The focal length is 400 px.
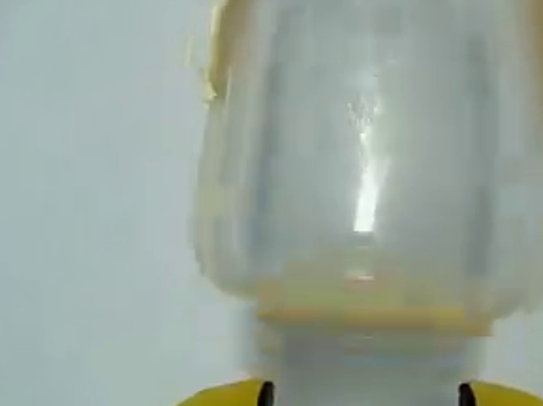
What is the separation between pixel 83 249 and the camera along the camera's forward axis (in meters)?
0.208

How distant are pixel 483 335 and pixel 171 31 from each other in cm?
23.5

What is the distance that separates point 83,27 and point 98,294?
0.177m

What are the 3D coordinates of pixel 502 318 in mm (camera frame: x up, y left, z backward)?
(-54, -103, -154)

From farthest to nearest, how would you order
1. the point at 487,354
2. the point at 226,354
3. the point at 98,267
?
the point at 98,267, the point at 226,354, the point at 487,354

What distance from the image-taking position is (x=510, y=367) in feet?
0.489

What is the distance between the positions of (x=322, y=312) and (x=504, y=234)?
0.298 ft

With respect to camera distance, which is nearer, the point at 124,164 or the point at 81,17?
the point at 124,164

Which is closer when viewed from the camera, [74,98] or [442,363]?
[442,363]

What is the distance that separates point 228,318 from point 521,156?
0.161 meters

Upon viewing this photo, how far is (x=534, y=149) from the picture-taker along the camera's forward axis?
0.161 meters

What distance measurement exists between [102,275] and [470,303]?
0.614ft

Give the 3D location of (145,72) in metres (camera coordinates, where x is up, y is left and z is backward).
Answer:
(0.074, 0.077, -0.218)

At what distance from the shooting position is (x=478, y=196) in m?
0.161

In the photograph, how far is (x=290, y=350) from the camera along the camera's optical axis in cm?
17.4

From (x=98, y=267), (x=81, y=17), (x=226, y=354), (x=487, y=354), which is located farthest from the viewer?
(x=81, y=17)

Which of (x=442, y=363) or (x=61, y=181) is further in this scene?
(x=61, y=181)

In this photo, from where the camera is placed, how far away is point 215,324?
0.604ft

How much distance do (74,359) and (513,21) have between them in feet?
1.034

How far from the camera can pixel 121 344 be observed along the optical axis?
0.194m

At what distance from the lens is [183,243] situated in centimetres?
19.4

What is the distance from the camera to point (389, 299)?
6.38 inches

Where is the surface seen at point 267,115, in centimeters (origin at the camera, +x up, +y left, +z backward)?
(4.2, 0.3, -18.9)
